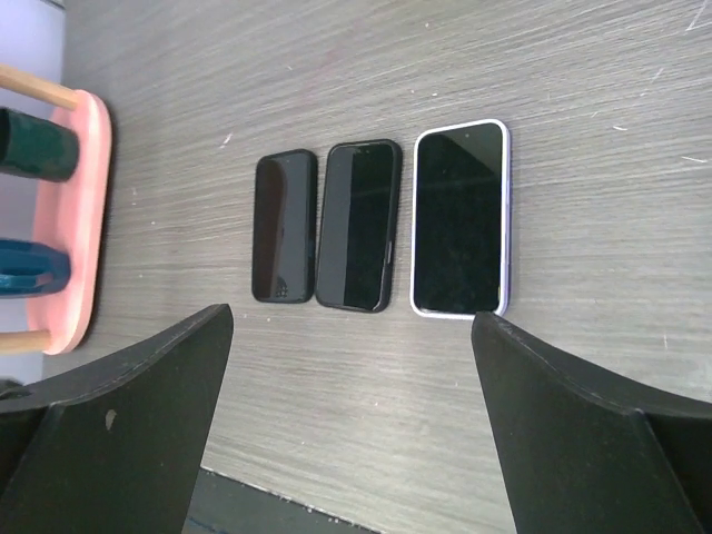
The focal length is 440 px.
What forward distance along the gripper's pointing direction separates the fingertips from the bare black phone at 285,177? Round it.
26 centimeters.
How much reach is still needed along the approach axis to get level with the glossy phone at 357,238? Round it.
18 centimeters.
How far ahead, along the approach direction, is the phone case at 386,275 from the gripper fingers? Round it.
15 centimeters.
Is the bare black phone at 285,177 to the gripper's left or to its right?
Left.
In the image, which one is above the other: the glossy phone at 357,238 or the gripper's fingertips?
The glossy phone at 357,238.
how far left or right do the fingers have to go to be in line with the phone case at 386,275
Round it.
3 centimeters right.
